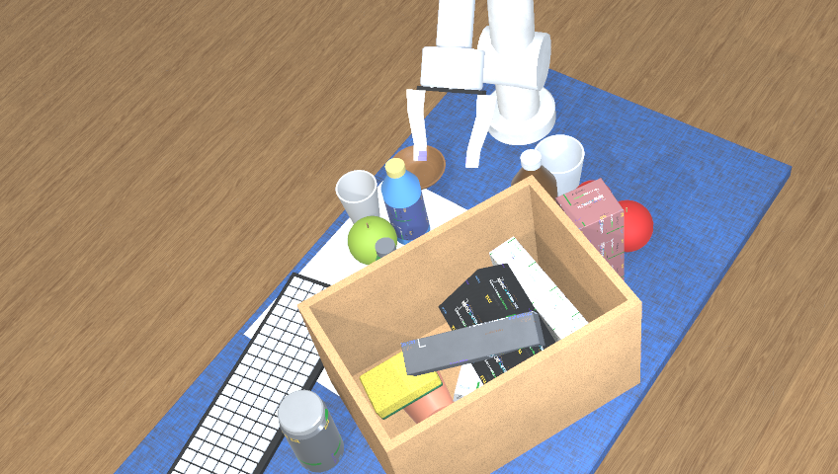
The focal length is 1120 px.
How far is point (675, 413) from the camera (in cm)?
244.3
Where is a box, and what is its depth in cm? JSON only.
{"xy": [540, 289], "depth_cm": 154.2}
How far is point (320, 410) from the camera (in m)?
1.519
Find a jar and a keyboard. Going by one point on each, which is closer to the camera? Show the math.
Jar: pixel (310, 431), depth ≈ 151.2 cm
Keyboard: pixel (256, 391), depth ≈ 168.7 cm
Depths: 151.2 < 168.7
Answer: jar
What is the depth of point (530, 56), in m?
1.768
